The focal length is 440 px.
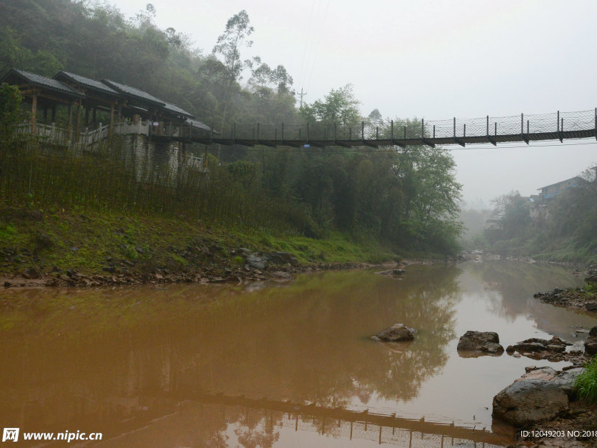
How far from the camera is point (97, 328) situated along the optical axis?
7.29 meters

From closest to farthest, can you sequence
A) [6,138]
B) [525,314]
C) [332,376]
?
1. [332,376]
2. [525,314]
3. [6,138]

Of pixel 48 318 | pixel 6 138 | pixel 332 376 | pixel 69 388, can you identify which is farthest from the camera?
pixel 6 138

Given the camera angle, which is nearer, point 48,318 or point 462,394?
point 462,394

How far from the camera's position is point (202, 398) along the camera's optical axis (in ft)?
15.3

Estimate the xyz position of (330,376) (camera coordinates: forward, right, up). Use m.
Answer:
(5.51, 0.41, -1.91)

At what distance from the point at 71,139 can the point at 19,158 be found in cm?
644

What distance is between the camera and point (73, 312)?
8229 mm

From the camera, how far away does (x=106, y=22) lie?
112ft

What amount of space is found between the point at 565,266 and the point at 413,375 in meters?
32.9

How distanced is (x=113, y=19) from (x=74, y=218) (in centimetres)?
3492

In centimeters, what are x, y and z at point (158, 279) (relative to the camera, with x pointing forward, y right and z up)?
(1272, -397, -158)

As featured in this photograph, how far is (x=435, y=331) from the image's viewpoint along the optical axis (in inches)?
338

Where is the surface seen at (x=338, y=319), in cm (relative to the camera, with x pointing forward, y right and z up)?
(938, 85, -204)

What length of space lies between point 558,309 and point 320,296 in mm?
6372

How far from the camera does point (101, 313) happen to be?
8.39 meters

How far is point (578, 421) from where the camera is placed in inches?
145

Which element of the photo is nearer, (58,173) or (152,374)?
(152,374)

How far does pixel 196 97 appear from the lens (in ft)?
110

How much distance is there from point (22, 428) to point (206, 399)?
1.59 meters

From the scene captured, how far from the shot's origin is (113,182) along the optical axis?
1509 centimetres

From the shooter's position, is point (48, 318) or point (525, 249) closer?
point (48, 318)

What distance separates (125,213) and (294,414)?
12174 mm
